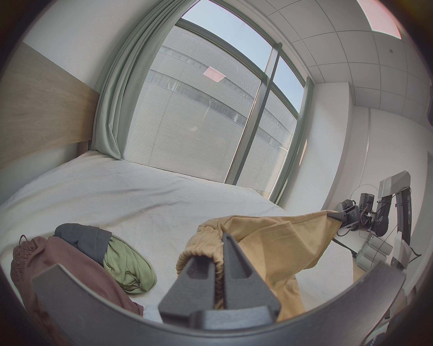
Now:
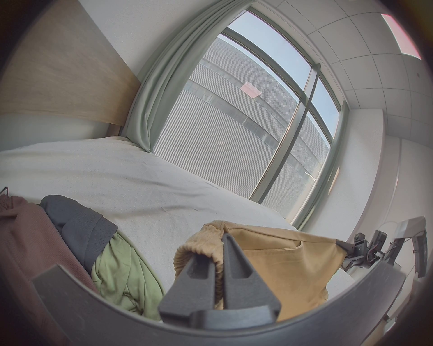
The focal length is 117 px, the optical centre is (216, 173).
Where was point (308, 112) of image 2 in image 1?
[271, 91]
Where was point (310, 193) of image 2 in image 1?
[283, 166]
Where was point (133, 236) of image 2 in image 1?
[124, 236]
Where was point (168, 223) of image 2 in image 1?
[148, 221]
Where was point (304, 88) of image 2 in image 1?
[266, 69]
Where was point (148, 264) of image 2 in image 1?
[137, 251]
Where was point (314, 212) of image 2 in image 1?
[289, 183]
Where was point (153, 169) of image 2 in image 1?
[127, 176]
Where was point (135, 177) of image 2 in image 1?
[113, 189]
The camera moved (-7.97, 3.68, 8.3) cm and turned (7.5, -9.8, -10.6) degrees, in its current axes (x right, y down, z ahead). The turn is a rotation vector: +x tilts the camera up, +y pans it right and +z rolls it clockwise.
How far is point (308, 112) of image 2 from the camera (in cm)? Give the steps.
Match in image 1: (271, 91)
Lens distortion: too large to triangulate
Estimated depth: about 131.5 cm
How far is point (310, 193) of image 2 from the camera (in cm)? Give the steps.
Match in image 1: (283, 166)
Lens distortion: too large to triangulate
Estimated depth: about 154.9 cm
